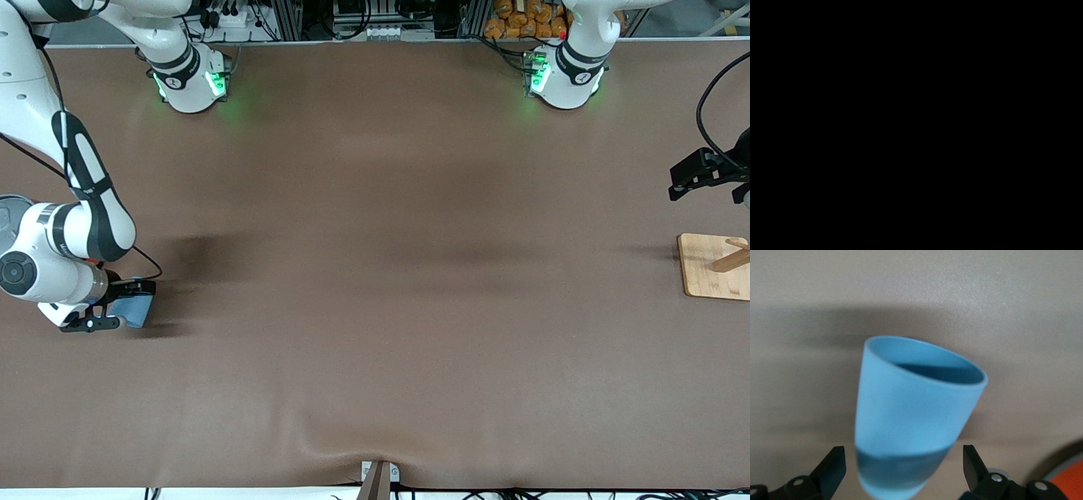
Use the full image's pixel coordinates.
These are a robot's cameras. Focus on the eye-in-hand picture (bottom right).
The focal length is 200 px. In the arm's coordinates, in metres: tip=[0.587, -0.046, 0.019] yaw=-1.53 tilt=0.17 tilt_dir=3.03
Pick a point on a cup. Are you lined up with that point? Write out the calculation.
Cup: pixel (916, 417)
Spot straight below the gripper: (904, 449)
Gap right in the image ~ 0.011 m
Gap up in the image ~ 0.055 m
Image right, in the arm's axes = (cos(yaw), sin(yaw)) = (cos(-1.53), sin(-1.53)) = (0.041, -0.999)
Image up, in the arm's axes = (-sin(yaw), cos(yaw)) = (0.999, 0.041)
Move = gap right * image right + gap up * image up = 0.011 * (0.041, -0.999) + 0.055 * (0.999, 0.041) = (0.055, -0.009) m
Goal = tip + move = (0.587, -0.046) + (0.055, -0.009) = (0.642, -0.055) m
Distance to move = sqrt(0.055**2 + (-0.009)**2) = 0.056 m
Lined up (within 0.02 m)? 0.056 >= 0.02, so no
